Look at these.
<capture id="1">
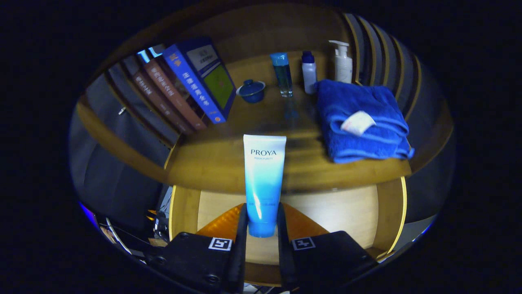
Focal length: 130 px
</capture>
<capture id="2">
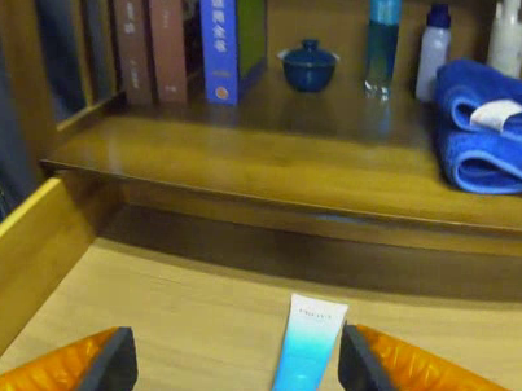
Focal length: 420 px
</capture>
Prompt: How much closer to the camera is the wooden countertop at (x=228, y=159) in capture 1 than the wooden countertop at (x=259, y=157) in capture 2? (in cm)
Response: 17 cm

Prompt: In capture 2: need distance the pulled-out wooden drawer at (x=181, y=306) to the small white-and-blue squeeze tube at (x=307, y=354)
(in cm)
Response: Approx. 13 cm

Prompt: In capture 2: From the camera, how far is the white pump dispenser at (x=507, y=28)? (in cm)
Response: Approx. 41 cm

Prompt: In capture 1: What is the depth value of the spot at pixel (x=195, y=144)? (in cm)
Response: Approx. 28 cm

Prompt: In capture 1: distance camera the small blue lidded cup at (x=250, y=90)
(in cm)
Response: Approx. 27 cm

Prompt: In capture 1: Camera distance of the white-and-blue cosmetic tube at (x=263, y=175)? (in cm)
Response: Approx. 13 cm

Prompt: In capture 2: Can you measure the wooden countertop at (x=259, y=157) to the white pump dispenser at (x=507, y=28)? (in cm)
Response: Approx. 35 cm

